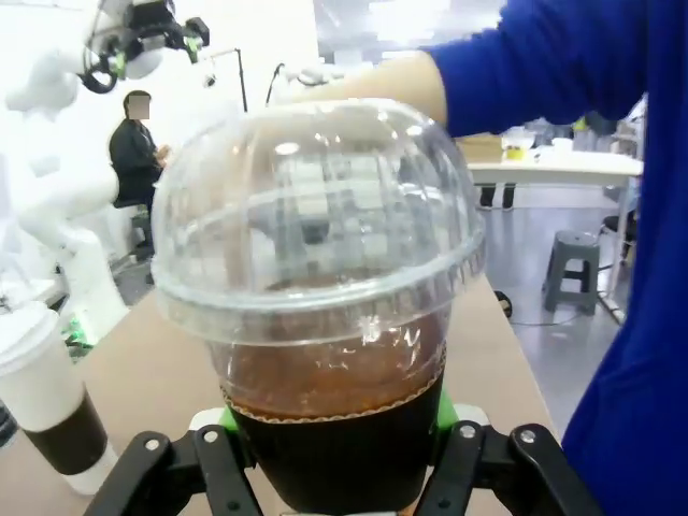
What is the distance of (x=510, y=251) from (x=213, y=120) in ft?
7.99

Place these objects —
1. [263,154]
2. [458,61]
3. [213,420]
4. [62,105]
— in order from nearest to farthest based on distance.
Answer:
[263,154], [213,420], [458,61], [62,105]

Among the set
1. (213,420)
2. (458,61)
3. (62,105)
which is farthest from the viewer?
(62,105)

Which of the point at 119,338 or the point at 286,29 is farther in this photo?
the point at 286,29

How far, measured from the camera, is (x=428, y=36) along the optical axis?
15.107ft

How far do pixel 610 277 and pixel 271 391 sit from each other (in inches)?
100.76

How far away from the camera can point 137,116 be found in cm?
253.6

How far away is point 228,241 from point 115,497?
0.07m

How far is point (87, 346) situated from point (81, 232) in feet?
0.82

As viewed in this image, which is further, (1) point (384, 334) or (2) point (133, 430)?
(2) point (133, 430)

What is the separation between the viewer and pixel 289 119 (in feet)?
0.29

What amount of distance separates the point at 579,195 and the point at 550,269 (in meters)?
3.02

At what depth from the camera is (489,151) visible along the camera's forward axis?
62.12 inches

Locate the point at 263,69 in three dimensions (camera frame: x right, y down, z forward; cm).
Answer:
(-55.1, -136.5, 238.9)

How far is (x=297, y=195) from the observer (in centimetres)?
8.2

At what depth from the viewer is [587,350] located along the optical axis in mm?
1673

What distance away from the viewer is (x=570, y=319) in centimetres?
195.1

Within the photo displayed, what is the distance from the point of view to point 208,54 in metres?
2.30

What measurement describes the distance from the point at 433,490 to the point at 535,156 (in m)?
1.91

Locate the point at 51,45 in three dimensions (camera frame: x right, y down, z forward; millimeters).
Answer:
(-616, -469, 547)

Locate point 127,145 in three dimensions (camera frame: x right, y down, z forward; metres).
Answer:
(-1.616, -0.919, 2.493)

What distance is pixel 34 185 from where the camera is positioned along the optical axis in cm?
60.7

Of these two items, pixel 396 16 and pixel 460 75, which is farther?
pixel 396 16
